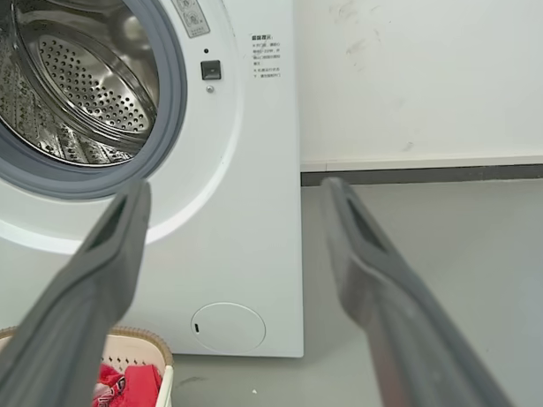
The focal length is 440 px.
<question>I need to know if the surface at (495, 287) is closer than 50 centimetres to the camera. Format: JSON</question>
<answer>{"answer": false}</answer>
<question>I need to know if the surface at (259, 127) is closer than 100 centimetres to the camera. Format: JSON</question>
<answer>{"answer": true}</answer>
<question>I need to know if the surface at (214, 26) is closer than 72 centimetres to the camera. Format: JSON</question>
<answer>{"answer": true}</answer>
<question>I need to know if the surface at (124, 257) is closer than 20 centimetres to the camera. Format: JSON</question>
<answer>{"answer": true}</answer>
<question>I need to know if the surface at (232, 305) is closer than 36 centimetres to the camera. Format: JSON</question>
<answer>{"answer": false}</answer>
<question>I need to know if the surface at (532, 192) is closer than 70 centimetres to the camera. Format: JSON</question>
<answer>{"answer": false}</answer>
